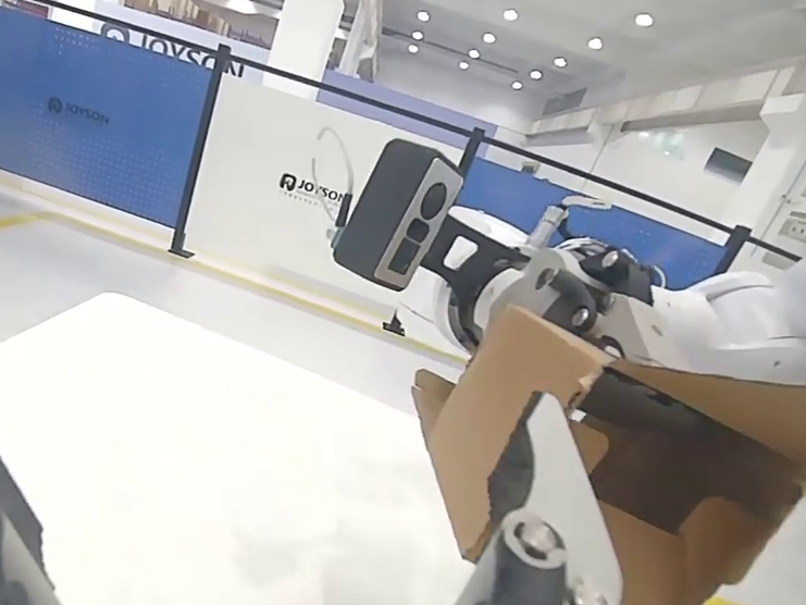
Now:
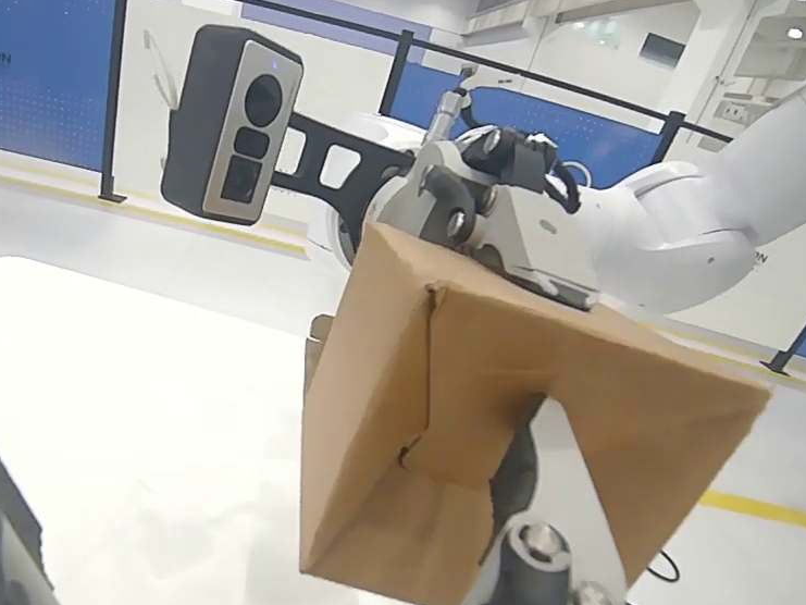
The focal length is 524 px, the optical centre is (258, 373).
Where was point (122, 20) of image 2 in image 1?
[214, 96]
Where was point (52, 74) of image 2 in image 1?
[143, 137]
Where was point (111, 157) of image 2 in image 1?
[186, 216]
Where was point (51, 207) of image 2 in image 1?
[124, 255]
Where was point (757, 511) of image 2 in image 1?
out of view
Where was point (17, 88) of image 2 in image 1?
[109, 146]
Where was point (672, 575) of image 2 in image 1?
out of view
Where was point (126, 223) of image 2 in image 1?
[191, 277]
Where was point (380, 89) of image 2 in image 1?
hidden
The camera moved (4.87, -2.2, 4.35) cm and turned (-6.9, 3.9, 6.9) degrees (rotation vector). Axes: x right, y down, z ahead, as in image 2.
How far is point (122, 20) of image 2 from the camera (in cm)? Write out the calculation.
Same point in image 1: (214, 96)
Lens distortion: too large to triangulate
Estimated depth ≈ 255.3 cm
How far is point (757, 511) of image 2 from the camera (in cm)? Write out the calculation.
Same point in image 1: out of view, so can't triangulate
Estimated depth ≈ 175.2 cm
